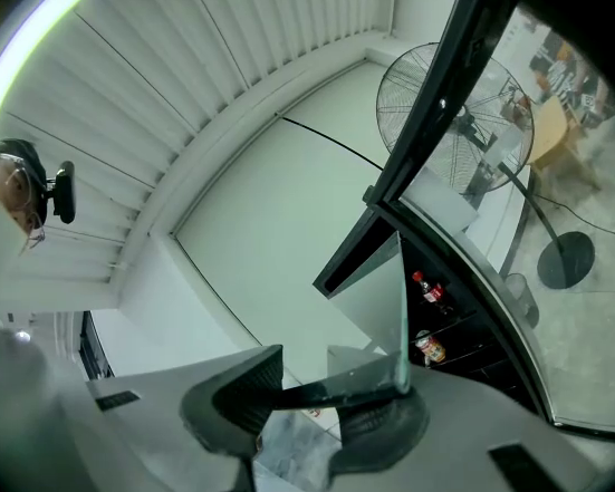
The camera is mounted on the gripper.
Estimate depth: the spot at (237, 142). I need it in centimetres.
It's roughly 153 centimetres from the lens.
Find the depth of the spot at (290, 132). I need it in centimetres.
153 centimetres, roughly.
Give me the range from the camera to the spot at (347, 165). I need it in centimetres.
It's about 134 centimetres away.
